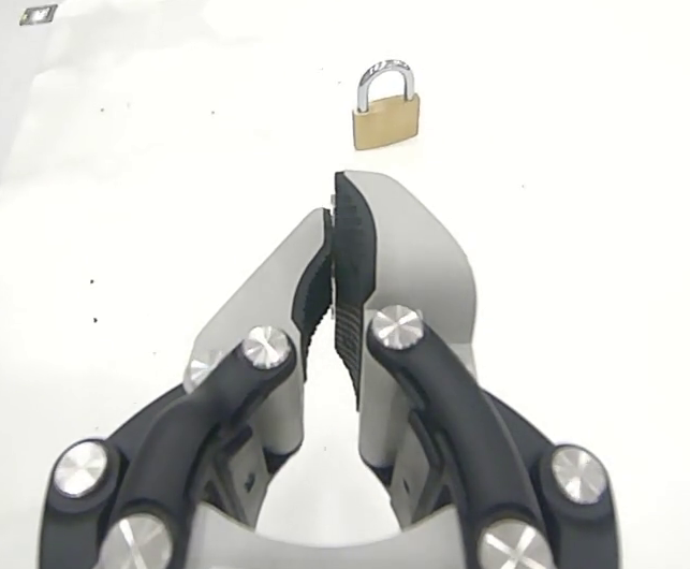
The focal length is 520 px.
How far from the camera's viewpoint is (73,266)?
0.990ft

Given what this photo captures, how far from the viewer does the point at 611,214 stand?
0.965 feet

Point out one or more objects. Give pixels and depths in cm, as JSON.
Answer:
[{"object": "silver steel shackle", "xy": [363, 93], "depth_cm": 30.6}]

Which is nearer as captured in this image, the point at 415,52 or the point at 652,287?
the point at 652,287

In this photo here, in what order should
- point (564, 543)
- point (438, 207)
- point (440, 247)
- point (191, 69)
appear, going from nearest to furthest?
point (564, 543) → point (440, 247) → point (438, 207) → point (191, 69)

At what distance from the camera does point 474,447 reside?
76 millimetres

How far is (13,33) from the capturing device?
5.484ft

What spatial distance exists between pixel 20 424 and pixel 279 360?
0.232 metres

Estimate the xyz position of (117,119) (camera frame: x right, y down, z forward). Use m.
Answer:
(-0.174, -0.126, 0.371)

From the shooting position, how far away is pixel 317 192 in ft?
1.043

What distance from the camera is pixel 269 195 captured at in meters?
0.319

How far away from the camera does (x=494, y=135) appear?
0.333 m

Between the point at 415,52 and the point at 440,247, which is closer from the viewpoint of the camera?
the point at 440,247

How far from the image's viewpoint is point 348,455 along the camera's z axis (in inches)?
9.23

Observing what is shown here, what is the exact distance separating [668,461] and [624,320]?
0.211ft

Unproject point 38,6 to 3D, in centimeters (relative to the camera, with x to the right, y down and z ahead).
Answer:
(-118.2, -106.2, 175.9)

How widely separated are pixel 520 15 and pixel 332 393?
34.5 centimetres

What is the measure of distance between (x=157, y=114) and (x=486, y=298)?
0.893 ft
